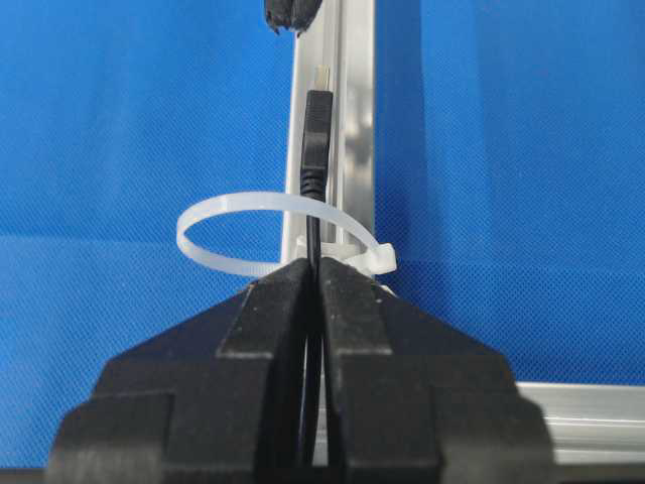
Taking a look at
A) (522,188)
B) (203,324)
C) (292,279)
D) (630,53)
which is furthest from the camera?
(630,53)

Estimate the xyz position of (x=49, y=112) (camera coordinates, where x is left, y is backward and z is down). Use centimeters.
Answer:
(10.6, -25.9, -5.5)

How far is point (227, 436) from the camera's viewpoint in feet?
0.231

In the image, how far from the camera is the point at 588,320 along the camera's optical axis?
22.4 centimetres

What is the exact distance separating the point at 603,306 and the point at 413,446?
0.179 m

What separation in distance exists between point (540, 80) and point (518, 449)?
0.229 m

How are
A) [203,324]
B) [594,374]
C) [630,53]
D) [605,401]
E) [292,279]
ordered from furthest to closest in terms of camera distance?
[630,53], [594,374], [605,401], [292,279], [203,324]

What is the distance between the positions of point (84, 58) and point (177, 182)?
0.241 ft

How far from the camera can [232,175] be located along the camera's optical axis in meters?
0.247

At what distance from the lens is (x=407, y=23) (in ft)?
0.920

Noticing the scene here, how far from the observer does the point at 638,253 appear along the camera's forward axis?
0.771 ft

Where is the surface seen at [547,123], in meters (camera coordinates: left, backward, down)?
(-0.091, -0.259, -0.051)

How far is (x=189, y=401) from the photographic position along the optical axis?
0.076 meters

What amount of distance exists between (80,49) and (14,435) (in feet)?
0.513

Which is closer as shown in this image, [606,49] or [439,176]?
[439,176]

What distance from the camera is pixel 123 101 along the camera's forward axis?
261 millimetres

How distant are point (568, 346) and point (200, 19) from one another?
19.7 cm

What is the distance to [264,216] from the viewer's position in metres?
0.240

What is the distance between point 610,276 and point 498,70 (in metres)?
0.097

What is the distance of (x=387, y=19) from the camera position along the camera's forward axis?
28.1cm

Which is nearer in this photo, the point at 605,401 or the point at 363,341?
the point at 363,341

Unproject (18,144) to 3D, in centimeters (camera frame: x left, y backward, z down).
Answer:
(11.5, -25.2, -4.1)

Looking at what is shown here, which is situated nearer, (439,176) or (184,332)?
(184,332)
